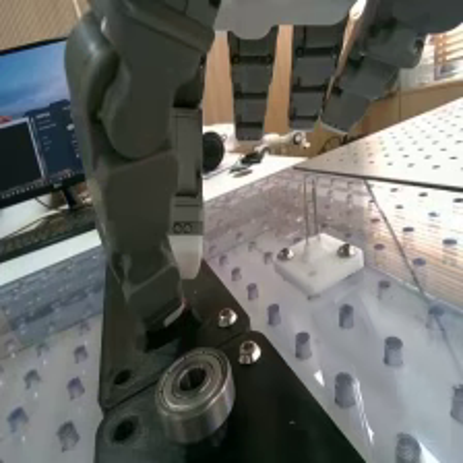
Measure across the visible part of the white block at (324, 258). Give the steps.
Physical size ≈ 3.8 cm
Edge pixels: (289, 279), (349, 244)
Size in pixels = √((349 − 289)² + (279 − 244)²) = 69 px
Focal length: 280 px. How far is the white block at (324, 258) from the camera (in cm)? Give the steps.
Distance = focal length × physical size ÷ size in pixels = 280 × 3.8 ÷ 69 = 15.4 cm
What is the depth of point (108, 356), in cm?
13.6
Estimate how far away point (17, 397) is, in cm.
14.3
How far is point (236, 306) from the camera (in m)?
0.143
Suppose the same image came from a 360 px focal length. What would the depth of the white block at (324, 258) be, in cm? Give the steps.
Distance = focal length × physical size ÷ size in pixels = 360 × 3.8 ÷ 69 = 19.8 cm
